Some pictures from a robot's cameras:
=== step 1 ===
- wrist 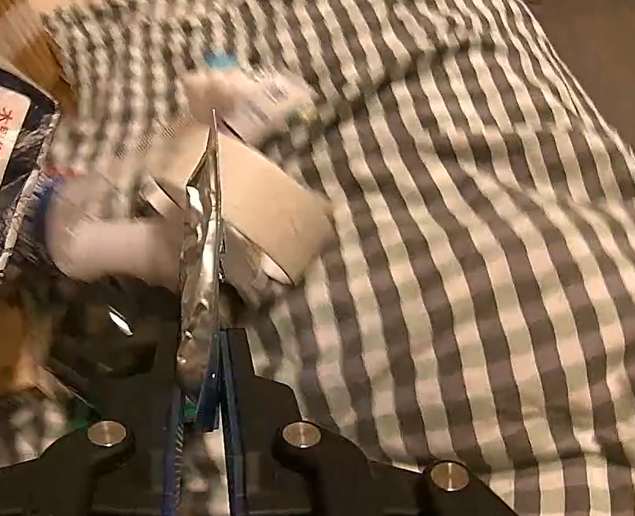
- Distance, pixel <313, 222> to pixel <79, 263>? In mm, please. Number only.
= 122
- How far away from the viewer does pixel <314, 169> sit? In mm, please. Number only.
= 269
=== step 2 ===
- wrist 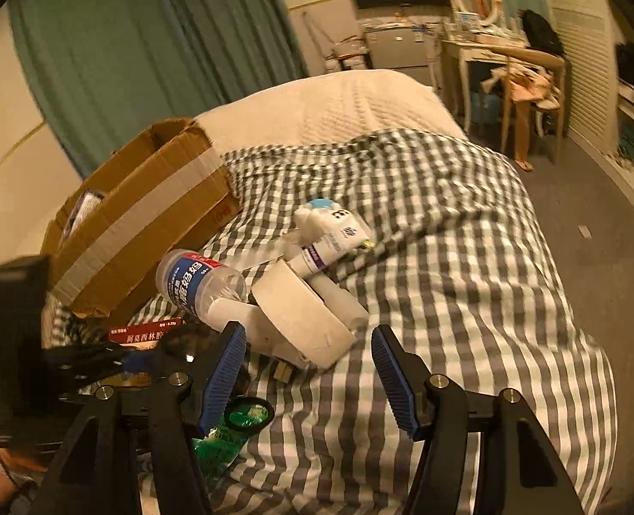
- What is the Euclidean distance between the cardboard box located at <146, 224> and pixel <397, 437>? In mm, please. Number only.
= 310
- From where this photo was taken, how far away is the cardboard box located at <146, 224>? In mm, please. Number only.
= 256
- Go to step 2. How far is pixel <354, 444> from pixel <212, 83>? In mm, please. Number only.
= 2724
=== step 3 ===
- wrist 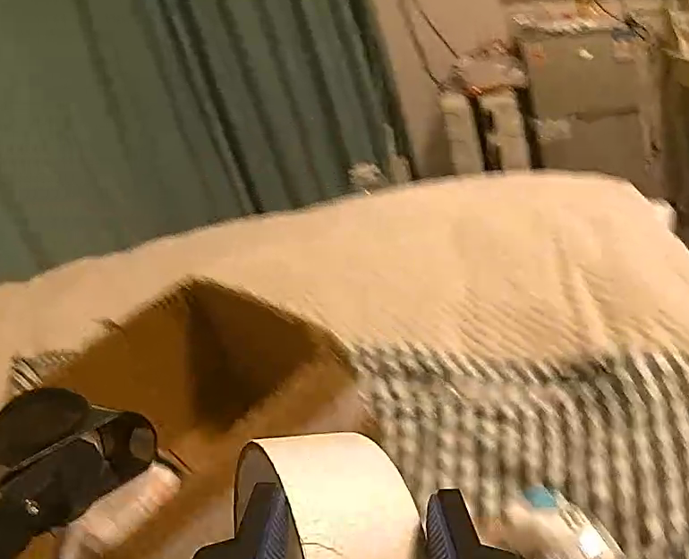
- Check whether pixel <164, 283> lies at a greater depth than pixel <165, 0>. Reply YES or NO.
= NO.
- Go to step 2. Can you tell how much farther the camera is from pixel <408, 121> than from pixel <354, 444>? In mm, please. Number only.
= 212
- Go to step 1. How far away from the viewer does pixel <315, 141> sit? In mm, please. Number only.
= 282
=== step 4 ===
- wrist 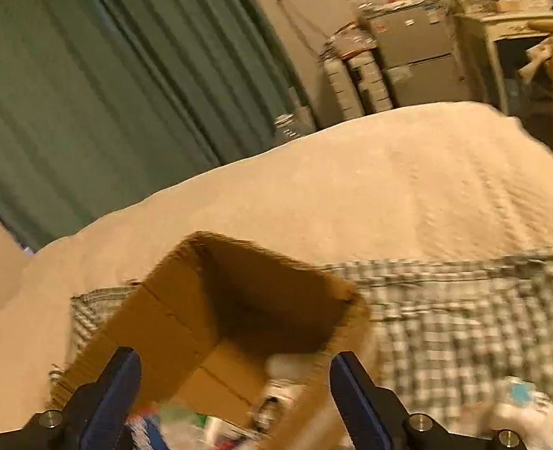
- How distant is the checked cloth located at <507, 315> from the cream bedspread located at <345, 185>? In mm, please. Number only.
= 293
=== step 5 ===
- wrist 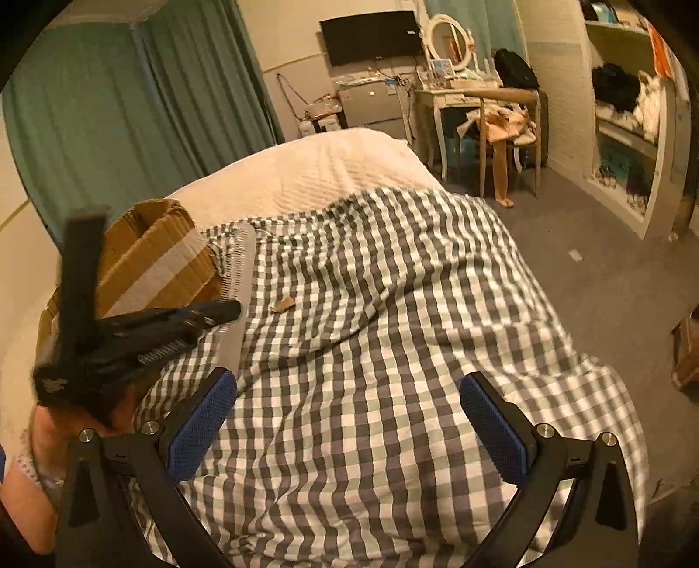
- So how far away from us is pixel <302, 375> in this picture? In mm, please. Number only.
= 241
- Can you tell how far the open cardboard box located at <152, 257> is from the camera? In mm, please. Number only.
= 238
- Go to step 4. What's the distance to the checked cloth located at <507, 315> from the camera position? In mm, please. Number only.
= 283
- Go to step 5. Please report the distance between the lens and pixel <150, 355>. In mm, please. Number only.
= 115
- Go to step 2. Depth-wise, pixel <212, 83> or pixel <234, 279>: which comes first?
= pixel <234, 279>
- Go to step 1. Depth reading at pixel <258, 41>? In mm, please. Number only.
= 337
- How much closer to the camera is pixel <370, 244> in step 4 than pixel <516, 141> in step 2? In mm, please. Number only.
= 714
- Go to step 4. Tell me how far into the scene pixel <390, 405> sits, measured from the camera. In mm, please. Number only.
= 82
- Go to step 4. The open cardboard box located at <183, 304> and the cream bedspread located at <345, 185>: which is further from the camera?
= cream bedspread
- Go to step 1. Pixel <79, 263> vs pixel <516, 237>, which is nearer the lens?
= pixel <516, 237>
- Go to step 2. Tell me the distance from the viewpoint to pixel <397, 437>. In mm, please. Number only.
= 124
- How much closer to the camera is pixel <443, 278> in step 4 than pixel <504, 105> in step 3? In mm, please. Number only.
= 1450
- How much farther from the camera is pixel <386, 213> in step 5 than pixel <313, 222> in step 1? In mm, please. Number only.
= 127
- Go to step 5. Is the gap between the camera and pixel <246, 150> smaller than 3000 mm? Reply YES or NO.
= YES.
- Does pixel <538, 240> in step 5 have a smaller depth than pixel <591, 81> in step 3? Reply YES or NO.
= YES.
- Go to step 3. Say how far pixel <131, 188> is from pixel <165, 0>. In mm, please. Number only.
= 985
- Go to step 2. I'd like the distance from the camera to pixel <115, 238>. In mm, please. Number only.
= 230
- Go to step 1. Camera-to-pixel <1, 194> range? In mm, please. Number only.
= 164
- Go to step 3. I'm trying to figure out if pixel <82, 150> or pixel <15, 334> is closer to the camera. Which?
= pixel <15, 334>
